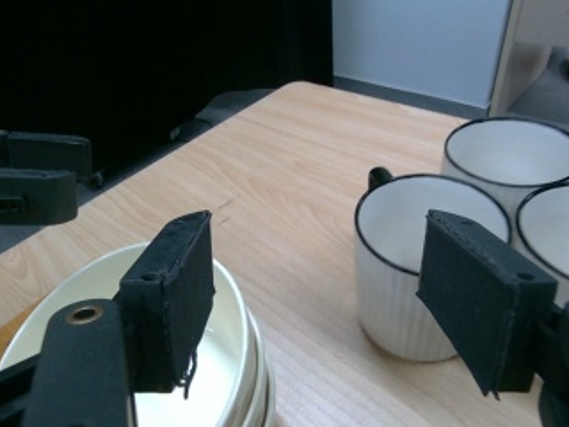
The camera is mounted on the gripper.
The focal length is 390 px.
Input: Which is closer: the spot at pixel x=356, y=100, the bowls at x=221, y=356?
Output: bowls at x=221, y=356
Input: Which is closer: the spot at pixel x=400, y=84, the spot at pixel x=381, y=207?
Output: spot at pixel x=381, y=207
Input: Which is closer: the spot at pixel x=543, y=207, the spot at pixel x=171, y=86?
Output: spot at pixel x=543, y=207
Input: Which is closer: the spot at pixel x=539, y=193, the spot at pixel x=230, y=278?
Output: spot at pixel x=230, y=278
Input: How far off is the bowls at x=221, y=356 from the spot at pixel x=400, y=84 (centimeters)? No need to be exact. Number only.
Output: 166
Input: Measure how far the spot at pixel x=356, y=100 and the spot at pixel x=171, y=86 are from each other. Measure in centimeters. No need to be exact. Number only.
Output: 107
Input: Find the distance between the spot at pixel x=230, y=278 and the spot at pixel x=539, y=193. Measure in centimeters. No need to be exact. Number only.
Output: 19
